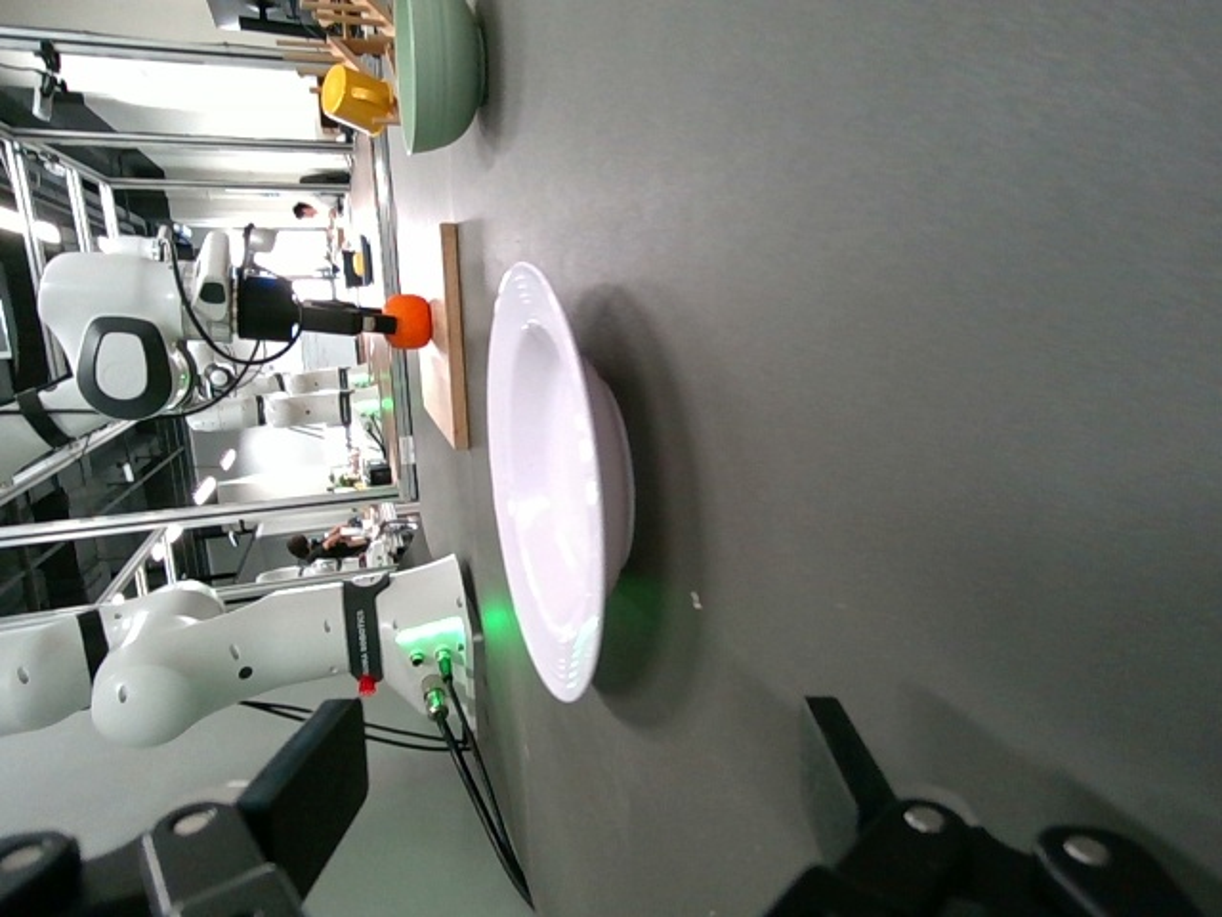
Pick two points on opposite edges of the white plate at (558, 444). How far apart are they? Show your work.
Physical size ~ 17.9 cm
Edge pixels: (539, 271), (585, 689)
Size in the image = sqrt((585 - 539)**2 + (689 - 271)**2) = 421 px
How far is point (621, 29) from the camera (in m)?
0.30
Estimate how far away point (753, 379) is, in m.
0.23
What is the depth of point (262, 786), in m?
0.12
